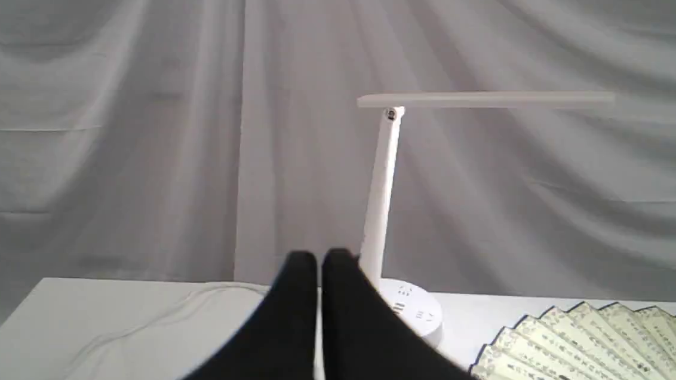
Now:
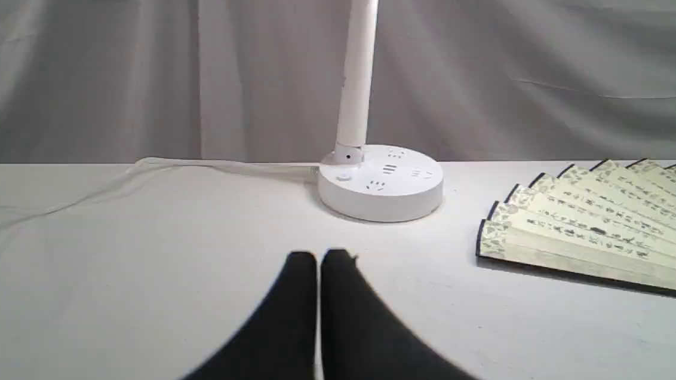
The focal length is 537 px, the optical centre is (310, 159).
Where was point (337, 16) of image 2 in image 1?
[363, 121]
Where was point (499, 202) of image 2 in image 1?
[487, 345]
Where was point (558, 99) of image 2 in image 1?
[565, 198]
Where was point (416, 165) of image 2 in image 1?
[420, 305]
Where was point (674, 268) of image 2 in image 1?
out of view
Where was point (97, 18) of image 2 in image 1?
[153, 115]
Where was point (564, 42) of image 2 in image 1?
[570, 148]
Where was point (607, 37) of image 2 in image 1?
[611, 146]
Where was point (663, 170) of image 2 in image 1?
[630, 316]
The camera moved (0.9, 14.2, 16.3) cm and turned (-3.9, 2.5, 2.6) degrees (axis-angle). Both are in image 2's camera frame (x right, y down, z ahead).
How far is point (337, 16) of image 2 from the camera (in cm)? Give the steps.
Match in image 1: (363, 121)
Lens distortion: small
With the camera's turn undone = (363, 121) rotated by (3.9, -2.5, -2.6) degrees = (337, 82)
Parallax in y = 82 - 16 = 66 px
Pixels from centre = 82 - 159 = -77 px
Depth = (focal length × move down - pixels from centre × move ahead) / parallax = (537 × 14.2 - (-77) × 16.3) / 66 = (7625.4 - (-1255.1)) / 66 = 8880.5 / 66 = 134.6 cm
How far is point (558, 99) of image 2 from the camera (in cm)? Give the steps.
Match in image 1: (565, 198)
Lens distortion: small
With the camera's turn undone = (565, 198) rotated by (3.9, -2.5, -2.6) degrees = (537, 150)
Parallax in y = 150 - 99 = 51 px
Pixels from centre = 150 - 159 = -9 px
Depth = (focal length × move down - pixels from centre × move ahead) / parallax = (537 × 14.2 - (-9) × 16.3) / 51 = (7625.4 - (-146.7)) / 51 = 7772.1 / 51 = 152.4 cm
